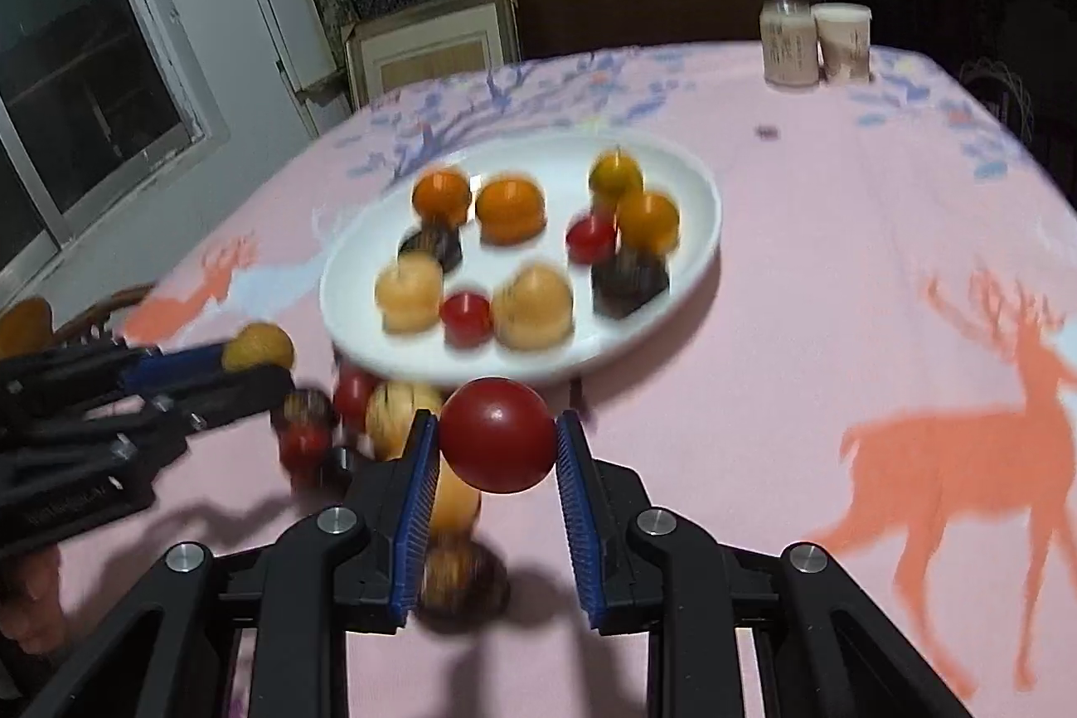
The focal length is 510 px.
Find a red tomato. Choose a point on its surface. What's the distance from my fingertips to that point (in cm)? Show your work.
Where the fingertips would meet: at (503, 437), depth ≈ 12.9 cm
Red tomato: at (497, 429), depth ≈ 11.4 cm
Ahead = object depth − fingertip depth = 11.4 − 12.9 = -1.5 cm
Right of the fingertips ≈ -0.2 cm
Down from the fingertips ≈ -0.6 cm
Total distance = √(ahead² + right² + down²) = √((-1.5)² + (-0.2)² + (-0.6)²) = 1.6 cm
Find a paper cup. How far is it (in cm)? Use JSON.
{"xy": [842, 25], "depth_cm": 38.8}
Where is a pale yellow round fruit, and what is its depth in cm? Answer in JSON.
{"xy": [262, 343], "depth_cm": 17.4}
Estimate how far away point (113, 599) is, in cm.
19.1
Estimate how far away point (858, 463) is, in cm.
16.6
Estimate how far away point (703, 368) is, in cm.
23.3
